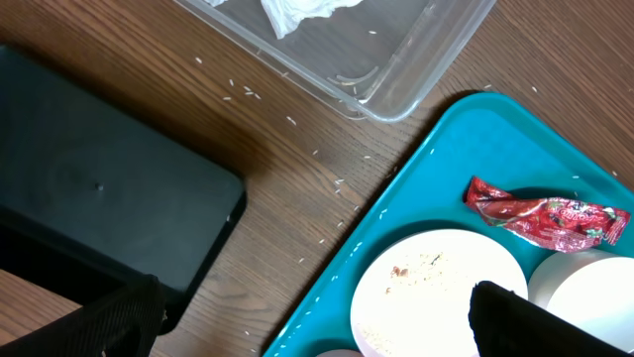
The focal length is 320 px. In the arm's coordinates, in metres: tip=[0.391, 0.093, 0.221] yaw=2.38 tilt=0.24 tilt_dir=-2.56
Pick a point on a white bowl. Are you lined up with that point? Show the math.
White bowl: pixel (417, 311)
Spot straight below the gripper: (304, 162)
Gap right in the image ≈ 0.122 m
Gap up in the image ≈ -0.163 m
Image right, in the arm's axes = (cos(yaw), sin(yaw)) = (cos(2.38), sin(2.38)) = (-0.724, 0.690)
Image up, in the arm's axes = (-sin(yaw), cos(yaw)) = (-0.690, -0.724)
Move = gap right · image right + gap up · image up = 0.122 · (-0.724, 0.690) + (-0.163) · (-0.690, -0.724) = (0.024, 0.202) m
New position = tip + move = (0.391, 0.093) + (0.024, 0.202) = (0.415, 0.295) m
Distance to move = √(0.024² + 0.202²) = 0.203 m
Lined up (within 0.02 m)? 0.203 ≥ 0.02, so no
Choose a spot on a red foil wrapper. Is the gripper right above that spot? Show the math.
Red foil wrapper: pixel (565, 224)
Spot straight below the gripper: (304, 162)
Gap right in the image ≈ 0.245 m
Gap up in the image ≈ -0.053 m
Image right, in the arm's axes = (cos(yaw), sin(yaw)) = (cos(2.38), sin(2.38)) = (-0.724, 0.690)
Image up, in the arm's axes = (-sin(yaw), cos(yaw)) = (-0.690, -0.724)
Move = gap right · image right + gap up · image up = 0.245 · (-0.724, 0.690) + (-0.053) · (-0.690, -0.724) = (-0.141, 0.207) m
New position = tip + move = (0.391, 0.093) + (-0.141, 0.207) = (0.250, 0.300) m
Distance to move = √((-0.141)² + 0.207²) = 0.250 m
Lined up (within 0.02 m)? 0.250 ≥ 0.02, so no
